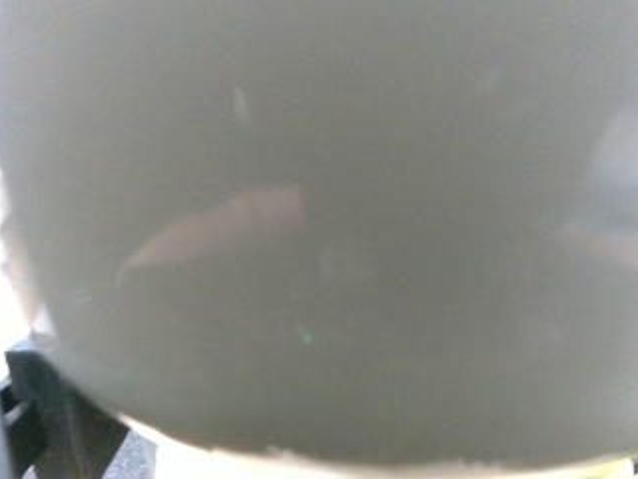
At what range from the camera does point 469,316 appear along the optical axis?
55 millimetres

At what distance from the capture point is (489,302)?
0.06 meters

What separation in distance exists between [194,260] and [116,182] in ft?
0.05

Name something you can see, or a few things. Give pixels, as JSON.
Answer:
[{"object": "tumbler wall", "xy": [349, 218]}]

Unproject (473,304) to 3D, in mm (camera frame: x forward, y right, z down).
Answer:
(55, 20, 8)

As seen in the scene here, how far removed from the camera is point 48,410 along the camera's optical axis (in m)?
0.08

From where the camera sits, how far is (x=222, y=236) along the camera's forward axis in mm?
56

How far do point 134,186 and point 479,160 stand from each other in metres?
0.04

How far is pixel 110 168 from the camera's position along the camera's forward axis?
0.183 ft

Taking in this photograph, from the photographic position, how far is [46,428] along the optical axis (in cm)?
7.9

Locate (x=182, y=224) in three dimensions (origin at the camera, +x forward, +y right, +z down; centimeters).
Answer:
(5.6, -1.8, -0.2)

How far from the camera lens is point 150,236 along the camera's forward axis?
2.26 inches

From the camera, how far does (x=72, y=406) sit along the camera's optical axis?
78 mm
